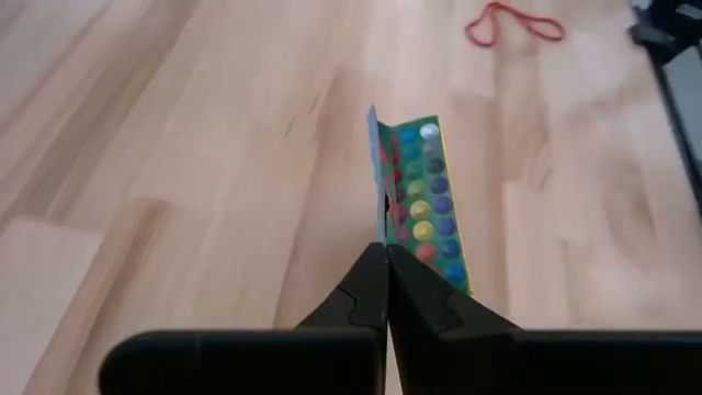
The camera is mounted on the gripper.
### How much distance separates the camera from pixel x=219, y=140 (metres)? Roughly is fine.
About 0.22 m.

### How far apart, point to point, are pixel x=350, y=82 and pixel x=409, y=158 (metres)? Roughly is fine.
About 0.15 m.

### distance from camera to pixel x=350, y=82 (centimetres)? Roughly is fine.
That's 27 cm.

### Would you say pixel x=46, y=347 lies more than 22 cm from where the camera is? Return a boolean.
false

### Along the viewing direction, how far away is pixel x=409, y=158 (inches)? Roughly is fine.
Roughly 6 in from the viewpoint.

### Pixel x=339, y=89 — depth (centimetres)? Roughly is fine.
The depth is 26 cm.

